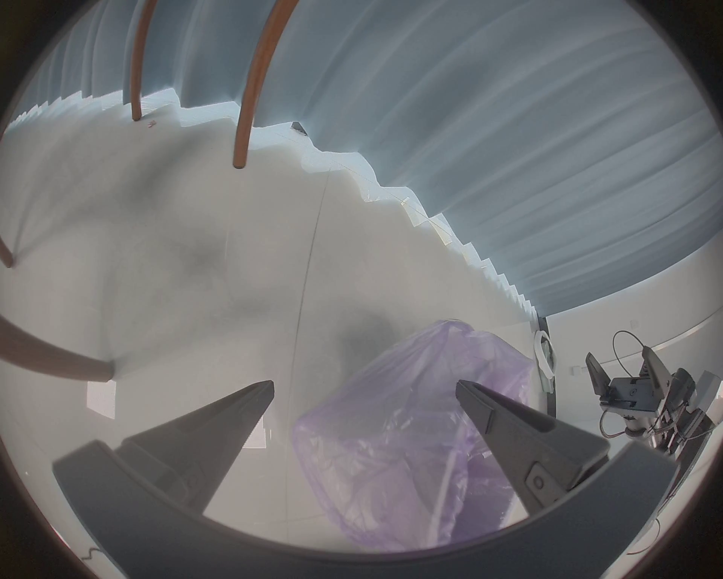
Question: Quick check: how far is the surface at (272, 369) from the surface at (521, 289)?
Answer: A straight line from the surface at (272, 369) to the surface at (521, 289) would be 146.3 cm long.

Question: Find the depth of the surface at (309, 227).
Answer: Looking through the camera, the surface at (309, 227) is about 38.1 cm away.

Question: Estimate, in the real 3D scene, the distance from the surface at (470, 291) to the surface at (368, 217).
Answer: distance from the surface at (470, 291) to the surface at (368, 217) is roughly 50.6 cm

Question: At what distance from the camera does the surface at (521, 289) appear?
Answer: The surface at (521, 289) appears at a camera distance of 108.6 cm.

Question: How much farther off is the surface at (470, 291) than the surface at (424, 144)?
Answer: The difference in camera distance, the surface at (470, 291) minus the surface at (424, 144), is 32.7 cm.

